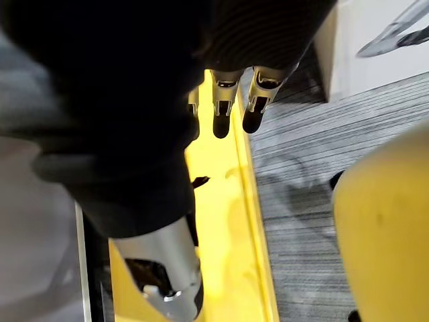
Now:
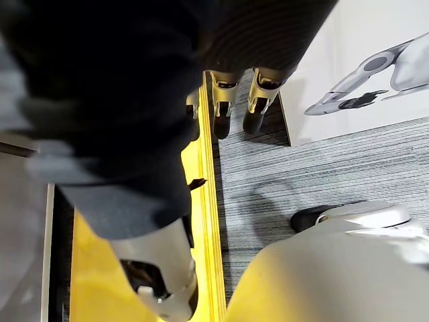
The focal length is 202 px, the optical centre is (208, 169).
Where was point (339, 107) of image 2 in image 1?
[397, 44]
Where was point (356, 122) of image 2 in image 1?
[408, 65]
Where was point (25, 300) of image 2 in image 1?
[66, 280]
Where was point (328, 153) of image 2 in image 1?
[372, 106]
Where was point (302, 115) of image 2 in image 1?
[352, 59]
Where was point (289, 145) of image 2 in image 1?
[326, 101]
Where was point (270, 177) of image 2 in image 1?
[306, 139]
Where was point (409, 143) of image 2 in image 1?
out of view
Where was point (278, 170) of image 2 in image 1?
[315, 131]
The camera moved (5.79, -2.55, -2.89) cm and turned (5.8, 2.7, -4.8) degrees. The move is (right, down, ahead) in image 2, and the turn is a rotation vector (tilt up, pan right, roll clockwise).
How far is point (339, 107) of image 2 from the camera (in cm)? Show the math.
Same point in image 1: (397, 44)
Lens distortion: too large to triangulate
Depth ≈ 38.1 cm
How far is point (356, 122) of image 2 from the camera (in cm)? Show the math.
Same point in image 1: (408, 65)
Lens distortion: too large to triangulate
Depth ≈ 45.2 cm
